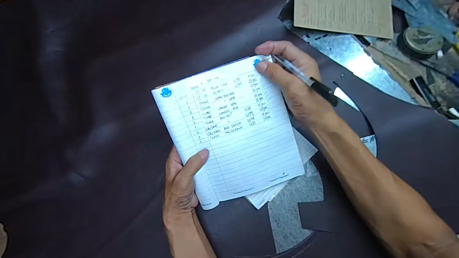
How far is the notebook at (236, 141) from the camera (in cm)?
31.4
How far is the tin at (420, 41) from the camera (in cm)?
42.8
